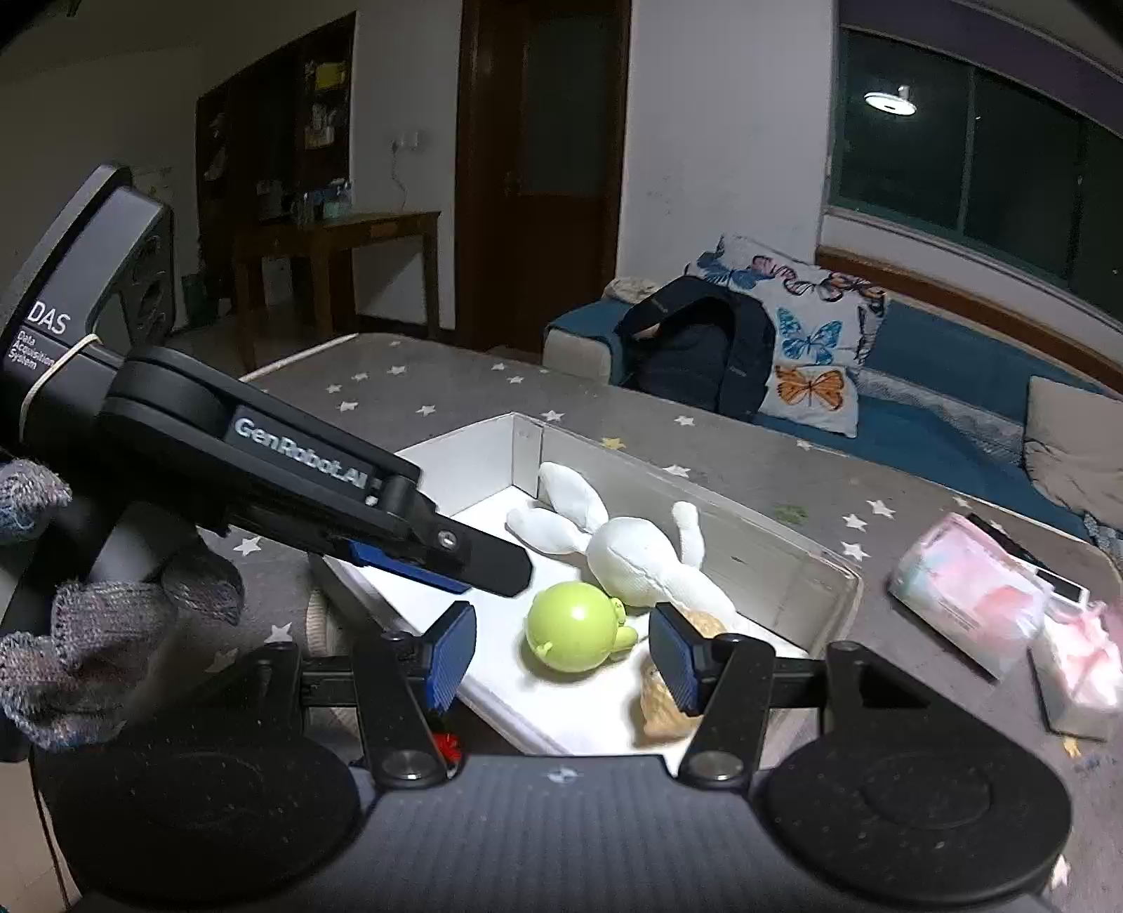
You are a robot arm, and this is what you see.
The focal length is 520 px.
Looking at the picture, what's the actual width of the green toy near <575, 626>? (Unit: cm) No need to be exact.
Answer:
About 5 cm.
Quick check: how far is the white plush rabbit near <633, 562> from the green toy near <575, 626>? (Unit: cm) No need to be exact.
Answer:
About 6 cm.
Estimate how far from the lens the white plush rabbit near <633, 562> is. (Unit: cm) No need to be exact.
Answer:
About 30 cm.
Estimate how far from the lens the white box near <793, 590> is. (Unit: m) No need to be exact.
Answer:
About 0.29 m.
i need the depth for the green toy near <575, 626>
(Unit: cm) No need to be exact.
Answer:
About 26 cm.
